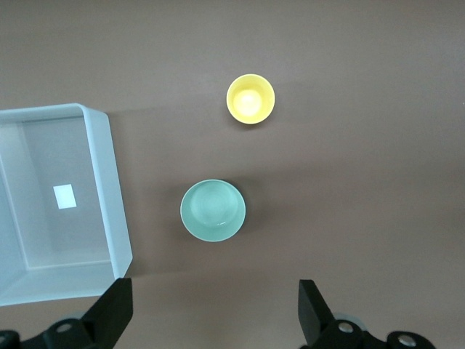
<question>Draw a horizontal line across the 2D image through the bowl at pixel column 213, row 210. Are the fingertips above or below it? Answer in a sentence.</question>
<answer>In the 2D image, the fingertips are below the bowl at pixel column 213, row 210.</answer>
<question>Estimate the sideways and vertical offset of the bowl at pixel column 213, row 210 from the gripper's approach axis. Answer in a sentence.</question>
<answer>Shift 0.032 meters left and 0.038 meters down.</answer>
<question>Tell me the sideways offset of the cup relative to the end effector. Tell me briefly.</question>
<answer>Something like 0.040 meters right.</answer>
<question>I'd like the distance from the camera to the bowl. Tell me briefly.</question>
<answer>Roughly 0.564 meters from the viewpoint.</answer>
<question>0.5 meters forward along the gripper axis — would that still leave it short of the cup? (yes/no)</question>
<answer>no</answer>
